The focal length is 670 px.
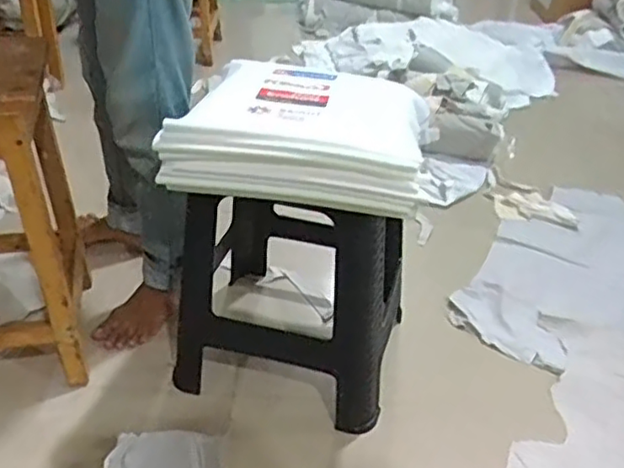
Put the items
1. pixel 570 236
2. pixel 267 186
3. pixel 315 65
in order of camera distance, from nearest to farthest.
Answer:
1. pixel 267 186
2. pixel 570 236
3. pixel 315 65

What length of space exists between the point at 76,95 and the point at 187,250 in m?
1.14

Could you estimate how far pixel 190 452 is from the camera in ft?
3.31

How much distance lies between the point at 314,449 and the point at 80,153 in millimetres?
1183

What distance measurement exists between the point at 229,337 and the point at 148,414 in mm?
195

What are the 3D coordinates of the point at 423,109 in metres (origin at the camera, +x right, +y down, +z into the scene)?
(0.177, -0.198, 1.059)

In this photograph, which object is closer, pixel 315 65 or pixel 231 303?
pixel 231 303

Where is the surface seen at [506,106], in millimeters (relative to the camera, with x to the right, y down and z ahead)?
(594, -390, 2034)

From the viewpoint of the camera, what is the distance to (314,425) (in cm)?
109.8

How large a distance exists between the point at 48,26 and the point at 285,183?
1.29m

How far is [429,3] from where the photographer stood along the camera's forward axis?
2.17 meters

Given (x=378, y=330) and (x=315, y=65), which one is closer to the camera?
(x=378, y=330)

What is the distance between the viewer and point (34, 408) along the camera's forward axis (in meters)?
1.10

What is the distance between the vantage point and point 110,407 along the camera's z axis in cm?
110.6

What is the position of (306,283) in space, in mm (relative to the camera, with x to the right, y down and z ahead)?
(-12, 102, 1378)

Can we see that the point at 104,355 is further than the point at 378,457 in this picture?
Yes

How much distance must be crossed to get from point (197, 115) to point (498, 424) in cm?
70.9

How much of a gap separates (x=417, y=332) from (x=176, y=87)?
0.64 m

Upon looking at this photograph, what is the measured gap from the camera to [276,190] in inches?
34.06

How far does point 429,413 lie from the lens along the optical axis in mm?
1165

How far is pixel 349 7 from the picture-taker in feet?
7.58

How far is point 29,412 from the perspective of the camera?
3.599ft

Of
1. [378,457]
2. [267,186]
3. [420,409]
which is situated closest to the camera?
[267,186]
